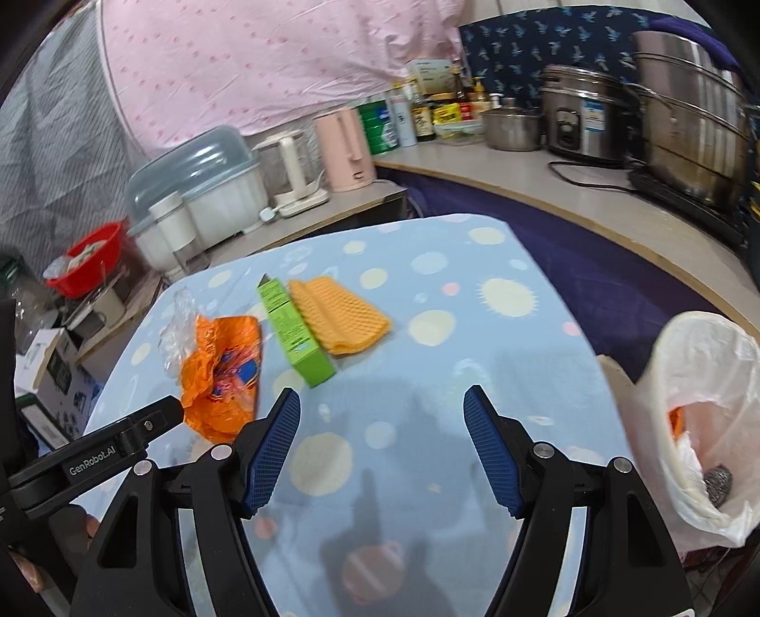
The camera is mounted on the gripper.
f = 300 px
From where the picture was taken, the crumpled orange wrapper at (221, 370) is about 267 mm away.
The green carton at (295, 328) has a width of 30 mm.
A straight line from the crumpled orange wrapper at (221, 370) to the green carton at (295, 328) would be 95 mm long.
